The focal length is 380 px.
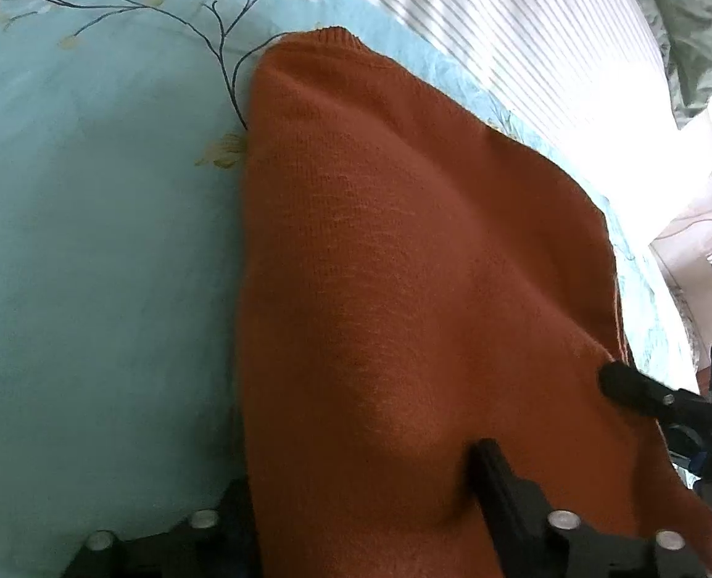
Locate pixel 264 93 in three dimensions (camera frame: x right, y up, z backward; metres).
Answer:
(-0.038, 0.081, -0.139)

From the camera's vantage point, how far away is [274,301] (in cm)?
9.8

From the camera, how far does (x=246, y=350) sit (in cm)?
9.8

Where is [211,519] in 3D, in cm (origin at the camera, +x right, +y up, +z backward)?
(-3.3, -5.0, -7.0)

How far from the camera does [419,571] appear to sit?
74mm

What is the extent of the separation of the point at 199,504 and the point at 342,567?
0.04 m

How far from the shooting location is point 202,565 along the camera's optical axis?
0.06 m

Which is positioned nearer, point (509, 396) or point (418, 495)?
point (418, 495)

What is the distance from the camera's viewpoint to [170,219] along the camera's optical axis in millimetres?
119

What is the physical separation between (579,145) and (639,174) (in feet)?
0.63

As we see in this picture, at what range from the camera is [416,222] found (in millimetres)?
126

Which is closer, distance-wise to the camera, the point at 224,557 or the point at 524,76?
the point at 224,557

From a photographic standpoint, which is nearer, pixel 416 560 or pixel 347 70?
pixel 416 560

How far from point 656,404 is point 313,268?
0.16 m

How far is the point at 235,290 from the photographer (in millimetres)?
123

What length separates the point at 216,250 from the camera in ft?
0.41

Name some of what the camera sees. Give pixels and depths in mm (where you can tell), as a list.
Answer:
- folded rust-orange knit garment (424, 316): 110 mm
- light blue floral bedsheet (53, 242)
- green cushion (695, 13)

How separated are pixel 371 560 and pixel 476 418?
0.191 feet
